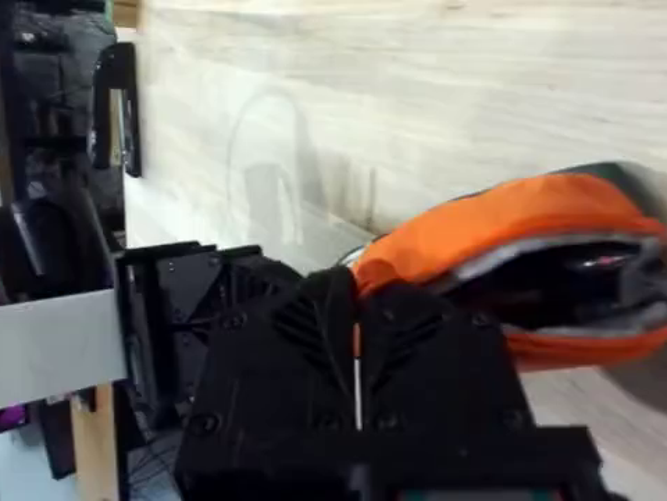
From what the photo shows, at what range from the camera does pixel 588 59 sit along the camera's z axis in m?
0.220

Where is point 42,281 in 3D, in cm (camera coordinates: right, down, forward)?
(-19.3, 2.1, 34.5)

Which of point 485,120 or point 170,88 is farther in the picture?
point 170,88

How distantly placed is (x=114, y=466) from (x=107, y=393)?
0.259m

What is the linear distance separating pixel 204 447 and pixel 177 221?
23.16 inches

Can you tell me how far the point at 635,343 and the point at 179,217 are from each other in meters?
0.560

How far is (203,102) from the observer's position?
0.547m

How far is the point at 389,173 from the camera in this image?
13.13 inches

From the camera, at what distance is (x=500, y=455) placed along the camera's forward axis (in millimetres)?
99

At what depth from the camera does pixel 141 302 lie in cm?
30.9

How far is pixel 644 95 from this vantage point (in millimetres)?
205

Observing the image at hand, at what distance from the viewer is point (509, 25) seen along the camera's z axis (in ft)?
0.817

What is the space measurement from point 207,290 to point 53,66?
17.490 feet

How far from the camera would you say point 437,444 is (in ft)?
0.336

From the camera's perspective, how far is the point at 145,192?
75.2cm

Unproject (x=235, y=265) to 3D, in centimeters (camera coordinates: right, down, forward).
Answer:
(-5.5, 0.8, 29.1)

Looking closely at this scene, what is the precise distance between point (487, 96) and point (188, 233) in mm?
459

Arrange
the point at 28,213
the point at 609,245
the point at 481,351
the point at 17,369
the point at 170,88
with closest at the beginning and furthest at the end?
the point at 481,351
the point at 609,245
the point at 17,369
the point at 28,213
the point at 170,88

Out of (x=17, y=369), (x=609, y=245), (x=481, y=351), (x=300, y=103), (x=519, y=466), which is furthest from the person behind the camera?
(x=300, y=103)

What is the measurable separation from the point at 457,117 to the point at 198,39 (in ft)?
1.191

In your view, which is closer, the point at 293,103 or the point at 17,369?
the point at 17,369

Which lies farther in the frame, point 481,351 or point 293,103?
point 293,103

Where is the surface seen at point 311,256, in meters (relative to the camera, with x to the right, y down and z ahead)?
(-0.018, 0.005, 0.422)
